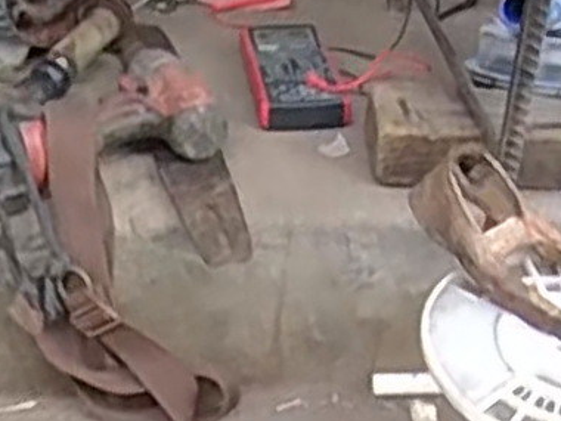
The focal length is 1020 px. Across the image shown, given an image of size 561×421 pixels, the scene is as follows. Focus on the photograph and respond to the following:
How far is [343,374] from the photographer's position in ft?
3.164

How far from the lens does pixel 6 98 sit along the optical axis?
85.7 centimetres

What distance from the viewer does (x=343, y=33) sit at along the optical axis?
4.460ft

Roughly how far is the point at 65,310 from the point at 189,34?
43.8 cm

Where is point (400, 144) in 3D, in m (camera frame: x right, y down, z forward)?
(0.107, -0.059, 0.890)

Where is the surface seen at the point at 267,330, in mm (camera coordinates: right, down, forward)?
(-9, 107, 939)

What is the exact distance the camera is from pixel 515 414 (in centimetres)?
62.7

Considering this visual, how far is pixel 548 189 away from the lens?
0.907m

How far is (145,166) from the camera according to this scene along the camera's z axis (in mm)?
938

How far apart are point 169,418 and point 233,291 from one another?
0.124 metres

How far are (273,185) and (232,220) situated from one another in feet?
0.213

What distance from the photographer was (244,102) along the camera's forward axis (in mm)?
1075

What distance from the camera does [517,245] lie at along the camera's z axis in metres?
0.725

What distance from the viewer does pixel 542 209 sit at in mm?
900

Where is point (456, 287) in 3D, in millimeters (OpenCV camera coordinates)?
(126, 54, 718)
